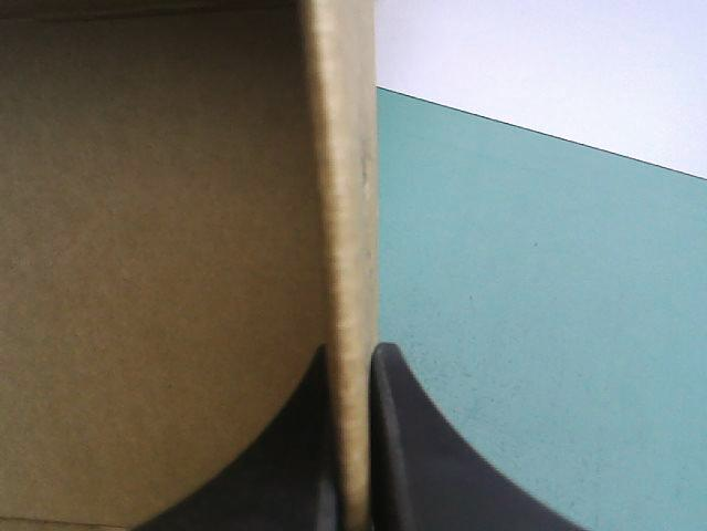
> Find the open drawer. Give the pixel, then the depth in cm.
The camera can't see the open drawer from here.
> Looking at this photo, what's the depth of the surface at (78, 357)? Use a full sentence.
The range from the camera to the surface at (78, 357) is 18.7 centimeters.
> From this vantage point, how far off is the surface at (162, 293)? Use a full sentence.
The surface at (162, 293) has a depth from the camera of 18.0 centimeters.
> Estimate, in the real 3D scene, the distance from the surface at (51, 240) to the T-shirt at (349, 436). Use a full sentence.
I can't find the T-shirt in this picture.
